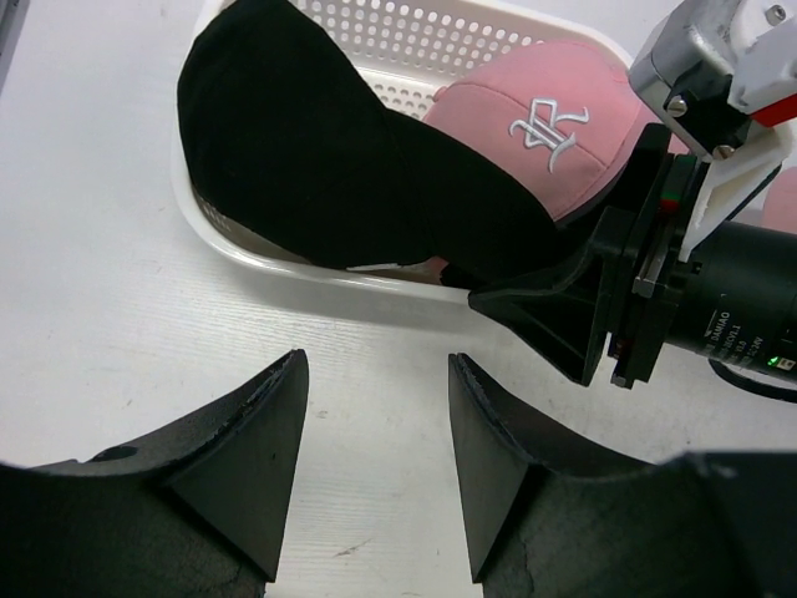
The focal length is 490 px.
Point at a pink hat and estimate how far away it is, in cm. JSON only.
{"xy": [554, 112], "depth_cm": 31.7}
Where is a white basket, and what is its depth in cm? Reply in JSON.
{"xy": [407, 49], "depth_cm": 42.2}
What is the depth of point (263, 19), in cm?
24.3
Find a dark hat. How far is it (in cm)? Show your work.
Pixel: (350, 183)
Edges: (189, 55), (464, 272)
Apparent size = sqrt((464 - 189)^2 + (272 - 55)^2) = 350 px
True size ≈ 20.0 cm
Distance from the camera = focal length * true size / apparent size = 490 * 20.0 / 350 = 28.0 cm
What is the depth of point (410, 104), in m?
0.445
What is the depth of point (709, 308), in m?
0.184
